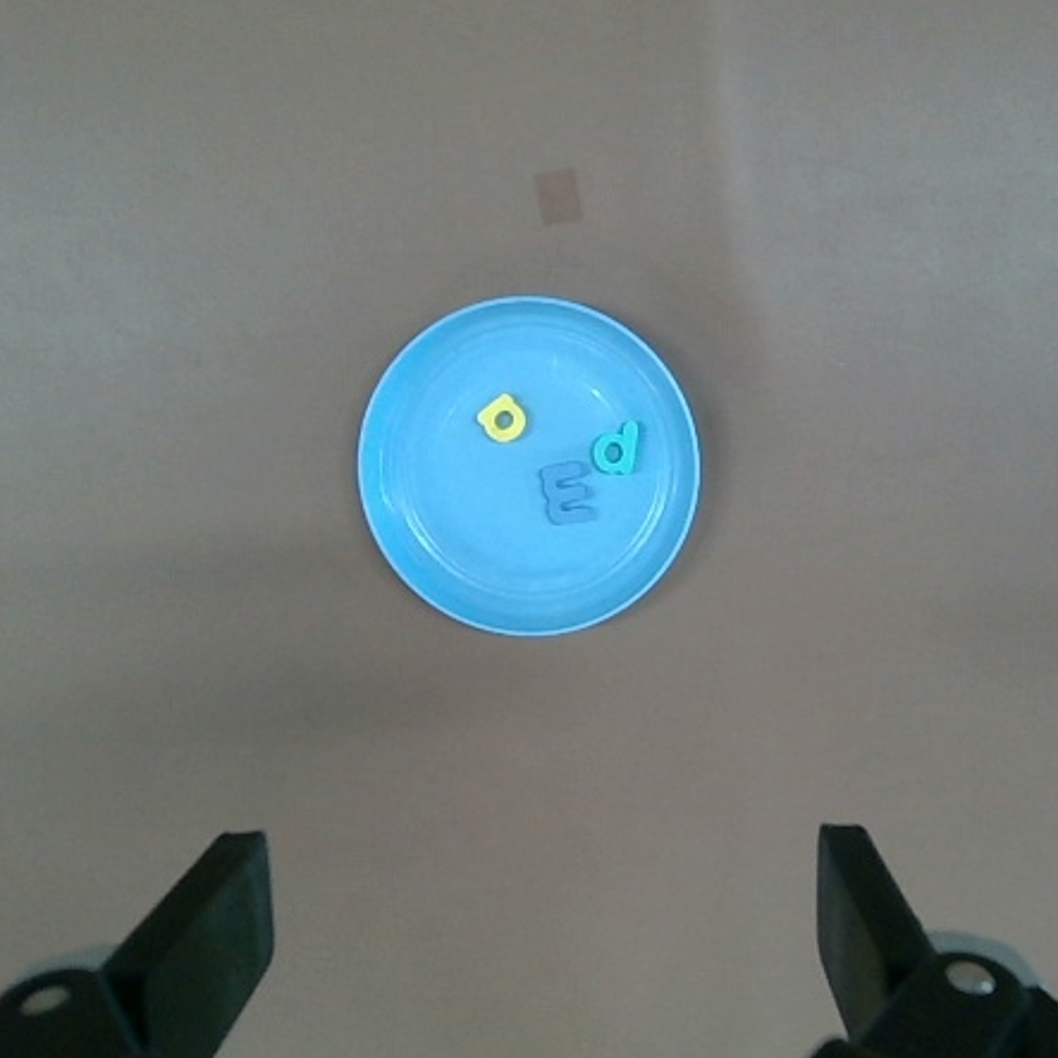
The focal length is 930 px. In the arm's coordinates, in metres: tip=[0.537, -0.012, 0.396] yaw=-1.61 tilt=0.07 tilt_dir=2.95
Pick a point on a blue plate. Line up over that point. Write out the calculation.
Blue plate: pixel (533, 519)
Going straight down, the gripper lands at: (596, 496)
Offset right in the image ≈ -0.039 m
Offset up in the image ≈ -0.013 m
Image right, in the arm's axes = (cos(yaw), sin(yaw)) = (cos(-1.61), sin(-1.61)) = (-0.039, -0.999)
Image up, in the arm's axes = (-sin(yaw), cos(yaw)) = (0.999, -0.039)
Move = offset right × image right + offset up × image up = -0.039 × (-0.039, -0.999) + (-0.013) × (0.999, -0.039) = (-0.011, 0.039) m
New position = tip + move = (0.537, -0.012) + (-0.011, 0.039) = (0.526, 0.027) m
Length of the move = √((-0.011)² + 0.039²) = 0.041 m
Already lined up (within 0.02 m)? 0.041 ≥ 0.02, so no
